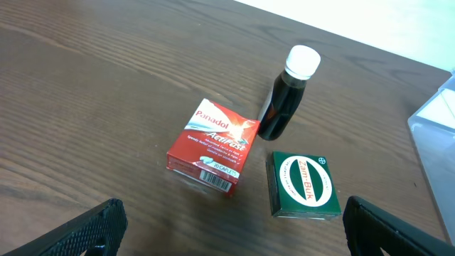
How far is the dark bottle at column 285, row 96 beyond where the jaws currently end, along the gripper axis?
=> About 6.3 inches, forward only.
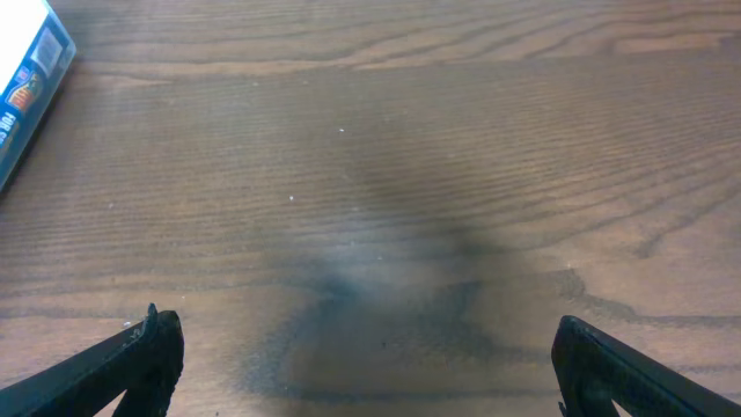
How far is the blue-and-white box at column 37, row 45 beyond where the jaws currently end, along the gripper axis?
=> About 8.0 inches, forward only.
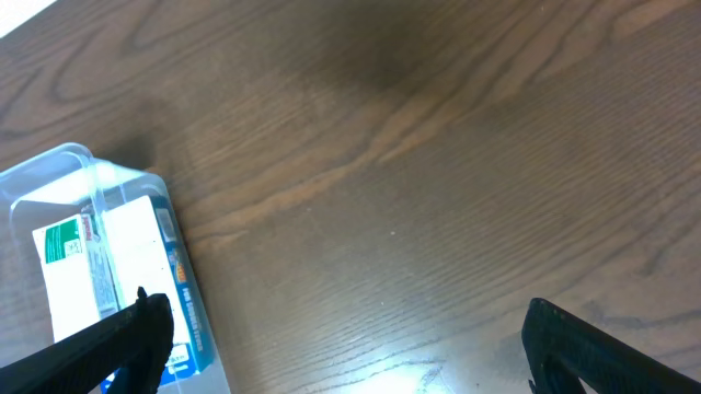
How far is the container at column 64, row 184 beyond where the jaws currently end, along the gripper axis?
=> About 8.7 inches, forward only.
